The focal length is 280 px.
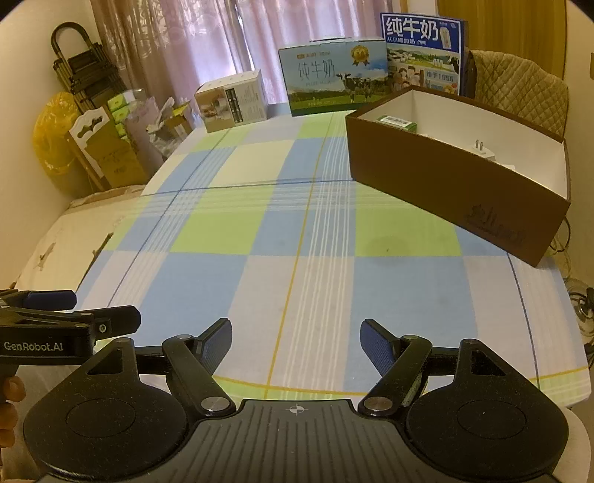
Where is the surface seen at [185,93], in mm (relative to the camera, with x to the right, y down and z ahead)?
(-747, -1088, 1516)

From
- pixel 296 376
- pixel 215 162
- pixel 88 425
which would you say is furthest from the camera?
pixel 215 162

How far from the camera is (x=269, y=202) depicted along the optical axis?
0.46 metres

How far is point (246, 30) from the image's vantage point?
1.19 meters

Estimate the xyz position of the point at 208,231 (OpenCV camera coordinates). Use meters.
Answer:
(-0.146, -0.041, 0.441)

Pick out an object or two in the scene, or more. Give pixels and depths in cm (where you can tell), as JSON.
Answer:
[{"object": "quilted chair", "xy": [519, 89]}, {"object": "blue milk box", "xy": [424, 48], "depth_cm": 50.2}, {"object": "white plug adapter", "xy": [482, 151], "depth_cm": 41.4}, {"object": "small beige carton", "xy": [232, 100], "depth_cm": 65.9}, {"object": "small green-edged packet", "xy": [396, 123], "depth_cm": 34.4}, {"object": "brown open box", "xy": [445, 193], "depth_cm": 33.8}]

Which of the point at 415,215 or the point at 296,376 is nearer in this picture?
the point at 296,376

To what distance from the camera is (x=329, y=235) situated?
388mm

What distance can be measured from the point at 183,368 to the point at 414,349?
0.07m

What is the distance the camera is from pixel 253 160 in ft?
1.88

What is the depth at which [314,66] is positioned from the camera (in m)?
0.58

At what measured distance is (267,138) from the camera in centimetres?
63.3

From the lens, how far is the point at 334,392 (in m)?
0.25

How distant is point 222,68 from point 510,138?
1631 millimetres

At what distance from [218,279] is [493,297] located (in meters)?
0.36

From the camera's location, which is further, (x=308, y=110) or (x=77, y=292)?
(x=308, y=110)

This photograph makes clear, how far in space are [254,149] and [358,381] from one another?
1.770ft

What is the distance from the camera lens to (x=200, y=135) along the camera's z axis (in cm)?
73.5
